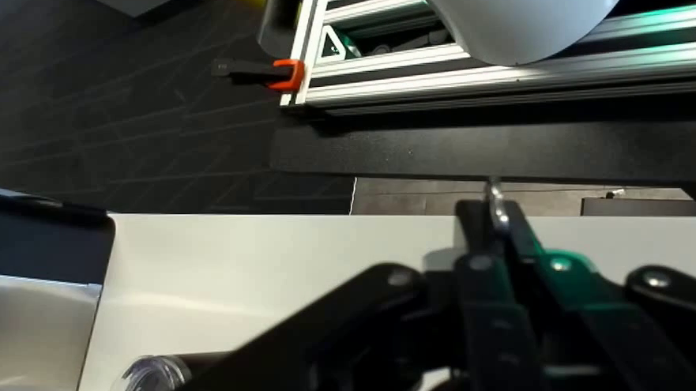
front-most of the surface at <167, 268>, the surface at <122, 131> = The surface at <167, 268>
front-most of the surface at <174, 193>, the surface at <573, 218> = The surface at <573, 218>
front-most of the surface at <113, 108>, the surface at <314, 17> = The surface at <314, 17>
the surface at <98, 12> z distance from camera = 3.8 metres
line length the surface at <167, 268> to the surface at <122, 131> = 2.7 metres
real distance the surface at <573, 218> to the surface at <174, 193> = 2.4 metres
